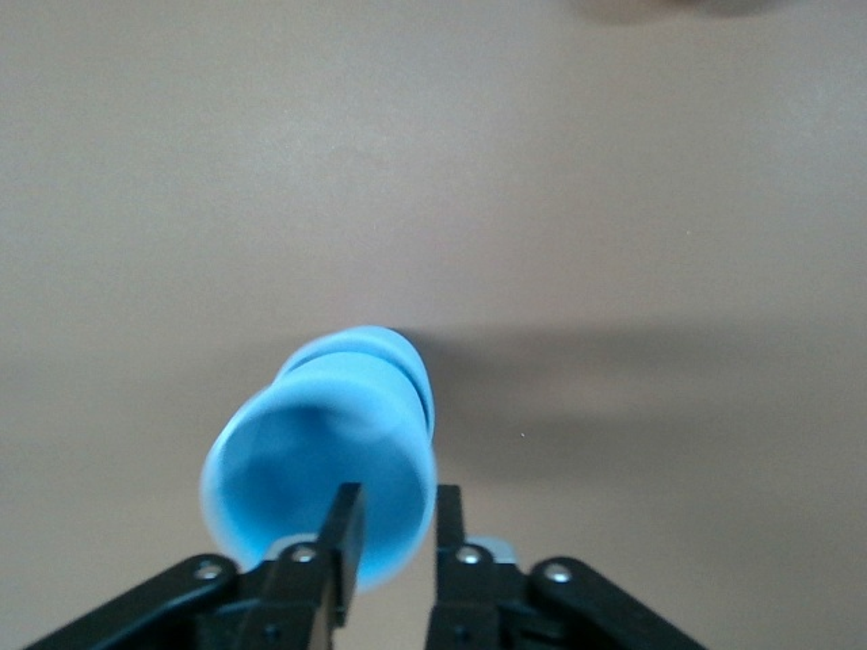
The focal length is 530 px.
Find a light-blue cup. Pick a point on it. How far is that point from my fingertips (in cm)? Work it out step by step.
Where the fingertips would meet: at (402, 517), depth ≈ 16.4 cm
Light-blue cup: at (344, 416), depth ≈ 26.4 cm
Forward = object depth - fingertip depth = 26.4 - 16.4 = 10.0 cm
Right of the fingertips ≈ -3.6 cm
Down from the fingertips ≈ -1.5 cm
Total distance = √(forward² + right² + down²) = √(10.0² + (-3.6)² + (-1.5)²) = 10.7 cm
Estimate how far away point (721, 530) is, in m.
0.359
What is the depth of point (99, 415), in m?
0.362
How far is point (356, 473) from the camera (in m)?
0.256
